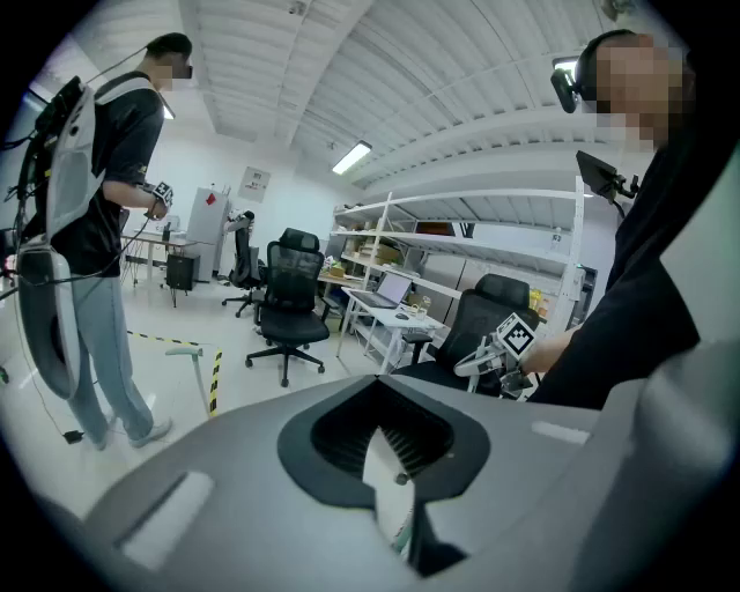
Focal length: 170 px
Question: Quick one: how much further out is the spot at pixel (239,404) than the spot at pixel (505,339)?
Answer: approx. 0.56 meters

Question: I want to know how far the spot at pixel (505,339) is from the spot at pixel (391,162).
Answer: approx. 3.18 meters

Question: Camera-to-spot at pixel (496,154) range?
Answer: approx. 1.56 meters

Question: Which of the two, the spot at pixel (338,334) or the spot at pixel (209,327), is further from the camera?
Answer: the spot at pixel (338,334)

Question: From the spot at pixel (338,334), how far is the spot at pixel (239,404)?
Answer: approx. 1.50 meters

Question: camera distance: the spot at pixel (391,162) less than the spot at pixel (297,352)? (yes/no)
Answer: no

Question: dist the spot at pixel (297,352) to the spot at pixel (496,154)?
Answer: approx. 3.15 meters

